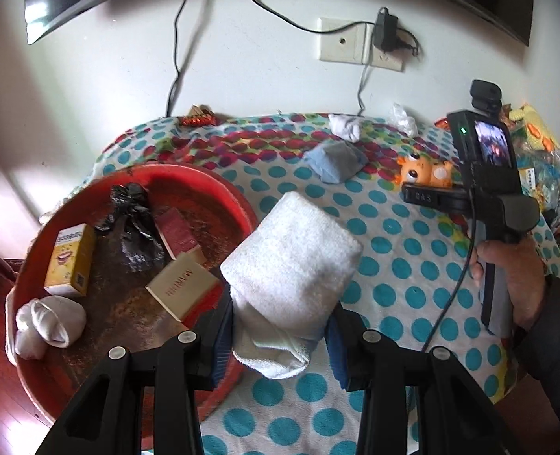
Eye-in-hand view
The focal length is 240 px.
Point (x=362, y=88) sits 0.41m from the camera.
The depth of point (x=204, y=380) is 0.06m.
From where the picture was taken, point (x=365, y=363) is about 0.07m away.
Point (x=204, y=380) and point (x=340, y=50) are 0.48m apart.
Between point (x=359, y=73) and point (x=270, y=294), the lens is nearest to point (x=270, y=294).
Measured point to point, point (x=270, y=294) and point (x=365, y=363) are 0.04m apart.
